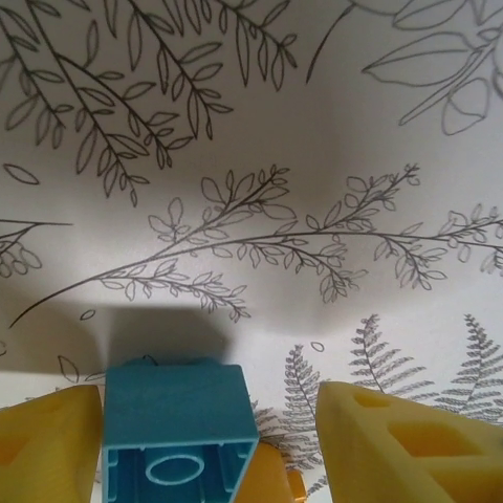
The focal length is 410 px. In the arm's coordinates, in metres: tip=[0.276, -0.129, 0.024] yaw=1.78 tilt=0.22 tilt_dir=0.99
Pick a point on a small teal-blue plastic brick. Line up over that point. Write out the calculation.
Small teal-blue plastic brick: pixel (178, 418)
Going straight down, the gripper lands at: (201, 363)
Gap right in the picture ≈ -0.008 m
Gap up in the picture ≈ 0.008 m (as if seen from straight overhead; perspective puts the point's pixel below the landing spot)
Picture right, in the arm's axes = (cos(yaw), sin(yaw)) = (cos(1.78), sin(1.78)) = (-0.208, 0.978)
Picture up, in the arm's axes = (-sin(yaw), cos(yaw)) = (-0.978, -0.208)
Move = gap right · picture right + gap up · picture up = -0.008 · (-0.208, 0.978) + 0.008 · (-0.978, -0.208) = (-0.006, -0.009) m
Goal = tip + move = (0.276, -0.129) + (-0.006, -0.009) = (0.270, -0.138) m
Distance to move = √((-0.006)² + (-0.009)²) = 0.011 m
Lined up before the move (within 0.02 m)? 0.011 < 0.02, so yes
